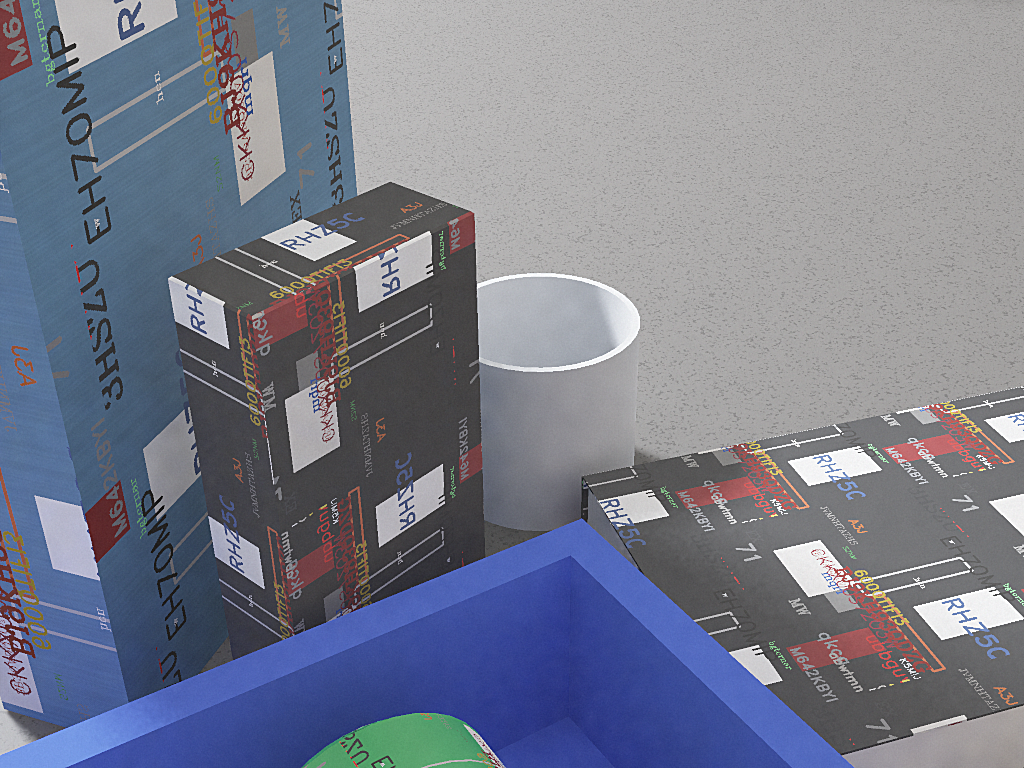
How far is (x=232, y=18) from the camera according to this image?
430 mm

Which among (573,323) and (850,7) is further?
(850,7)

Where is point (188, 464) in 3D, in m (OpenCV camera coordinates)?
(-0.110, 0.027, 0.453)

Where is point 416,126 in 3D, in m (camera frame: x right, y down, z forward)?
(-0.068, -0.184, 0.946)

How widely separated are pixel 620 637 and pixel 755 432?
0.225 metres

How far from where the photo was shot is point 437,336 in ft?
1.352

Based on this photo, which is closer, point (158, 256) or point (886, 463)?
point (158, 256)

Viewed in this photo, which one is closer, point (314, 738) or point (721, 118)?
point (314, 738)

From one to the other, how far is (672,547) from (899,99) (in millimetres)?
604

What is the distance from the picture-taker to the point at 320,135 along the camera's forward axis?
0.502 meters

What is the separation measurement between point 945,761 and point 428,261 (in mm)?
230

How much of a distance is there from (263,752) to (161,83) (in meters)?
0.201

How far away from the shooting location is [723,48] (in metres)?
1.084

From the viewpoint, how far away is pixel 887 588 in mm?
468

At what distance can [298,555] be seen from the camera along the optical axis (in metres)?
0.398

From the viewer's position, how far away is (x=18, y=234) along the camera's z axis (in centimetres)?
35.1

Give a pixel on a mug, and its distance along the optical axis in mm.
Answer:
[553, 405], 521 mm

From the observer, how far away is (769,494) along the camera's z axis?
0.515 m
